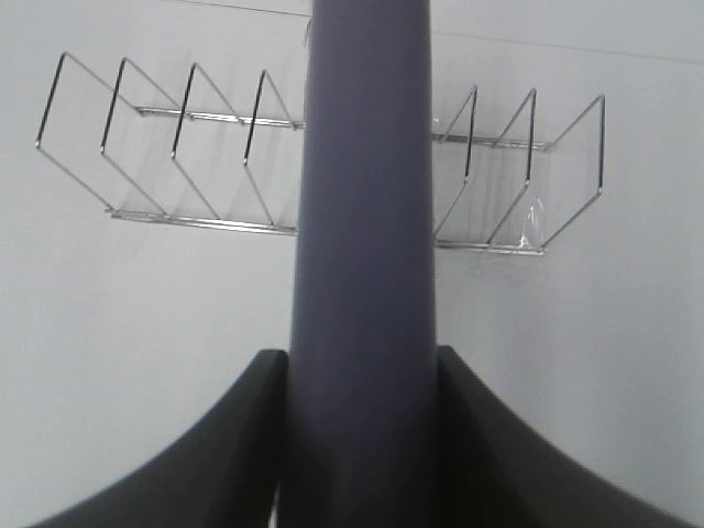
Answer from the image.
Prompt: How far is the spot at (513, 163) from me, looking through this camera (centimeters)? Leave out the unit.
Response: 39

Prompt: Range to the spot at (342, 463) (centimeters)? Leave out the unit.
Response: 9

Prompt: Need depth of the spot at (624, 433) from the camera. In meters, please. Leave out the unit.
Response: 0.35

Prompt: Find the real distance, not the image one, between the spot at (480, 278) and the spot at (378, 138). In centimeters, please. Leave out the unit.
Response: 28

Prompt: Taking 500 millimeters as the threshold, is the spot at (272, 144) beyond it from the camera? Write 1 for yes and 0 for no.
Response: 0

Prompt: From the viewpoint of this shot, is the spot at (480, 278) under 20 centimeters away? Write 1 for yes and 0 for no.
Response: 0

